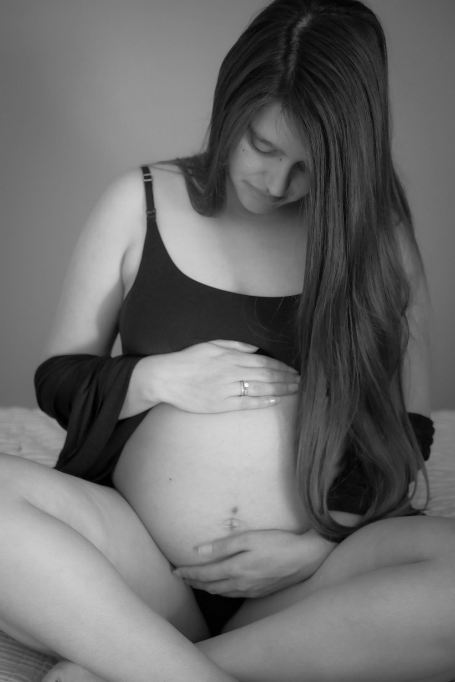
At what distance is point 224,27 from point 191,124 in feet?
1.06

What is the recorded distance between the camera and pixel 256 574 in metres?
1.07

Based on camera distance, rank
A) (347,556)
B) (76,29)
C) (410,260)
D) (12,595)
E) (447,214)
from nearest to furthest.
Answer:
(12,595) < (347,556) < (410,260) < (76,29) < (447,214)

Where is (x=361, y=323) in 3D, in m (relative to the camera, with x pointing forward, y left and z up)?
(1.16, -0.21, 0.03)

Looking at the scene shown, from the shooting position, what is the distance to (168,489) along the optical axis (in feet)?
3.68

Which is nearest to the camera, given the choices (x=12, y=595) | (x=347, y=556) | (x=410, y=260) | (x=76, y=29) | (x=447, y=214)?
(x=12, y=595)

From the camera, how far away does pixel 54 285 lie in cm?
256

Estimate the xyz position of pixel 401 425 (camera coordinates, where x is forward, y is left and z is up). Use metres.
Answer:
(1.20, -0.28, -0.14)

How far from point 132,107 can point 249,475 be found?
1636 millimetres

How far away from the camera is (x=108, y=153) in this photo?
243cm

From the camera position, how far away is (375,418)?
1.20m

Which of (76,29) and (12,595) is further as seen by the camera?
(76,29)

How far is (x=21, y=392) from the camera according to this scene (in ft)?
8.77

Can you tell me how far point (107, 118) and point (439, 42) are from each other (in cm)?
117

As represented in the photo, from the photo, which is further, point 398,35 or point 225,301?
point 398,35

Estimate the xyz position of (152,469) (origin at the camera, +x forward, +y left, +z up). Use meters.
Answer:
(1.13, 0.12, -0.20)

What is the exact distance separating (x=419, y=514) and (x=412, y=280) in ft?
1.33

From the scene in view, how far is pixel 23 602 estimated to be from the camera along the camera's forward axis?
0.83 meters

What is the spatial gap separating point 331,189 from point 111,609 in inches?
26.0

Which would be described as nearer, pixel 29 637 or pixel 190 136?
pixel 29 637

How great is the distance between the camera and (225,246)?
1.27 metres

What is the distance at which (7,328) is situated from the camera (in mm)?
2580
